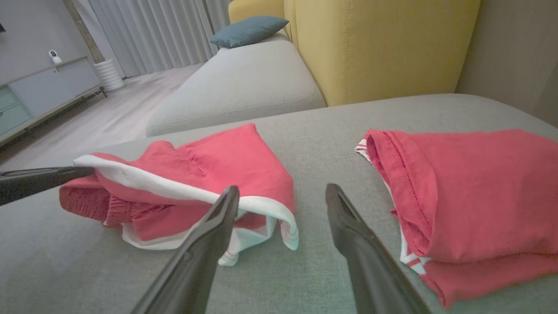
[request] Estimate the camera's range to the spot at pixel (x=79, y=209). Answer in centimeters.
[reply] Roughly 21.0cm
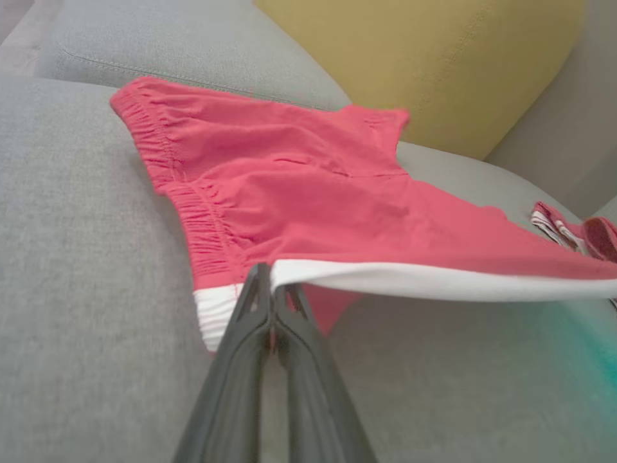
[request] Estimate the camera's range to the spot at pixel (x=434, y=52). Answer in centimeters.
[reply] Roughly 58.1cm
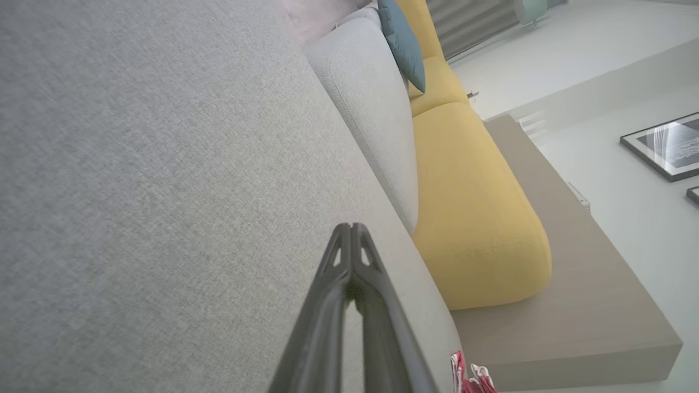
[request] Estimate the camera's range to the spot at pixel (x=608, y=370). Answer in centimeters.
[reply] Roughly 71.8cm
